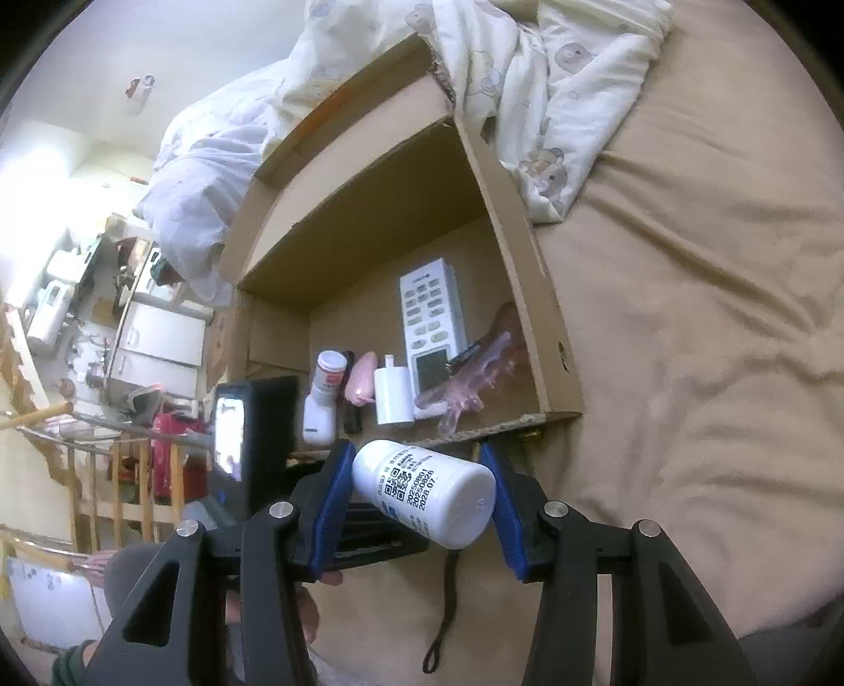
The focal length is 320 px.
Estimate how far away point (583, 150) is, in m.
0.193
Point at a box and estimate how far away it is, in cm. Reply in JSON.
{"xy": [382, 184], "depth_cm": 21.2}
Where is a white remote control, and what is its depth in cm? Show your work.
Pixel: (432, 317)
Opposite edges: (404, 332), (463, 324)
Size in pixels = √((463 - 404)² + (332 - 324)²) = 60 px
Actual size ≈ 4.8 cm
Distance from the camera = focal length · actual size / size in pixels = 320 · 4.8 / 60 = 25.6 cm
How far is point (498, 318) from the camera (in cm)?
22.5
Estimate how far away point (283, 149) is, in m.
0.327
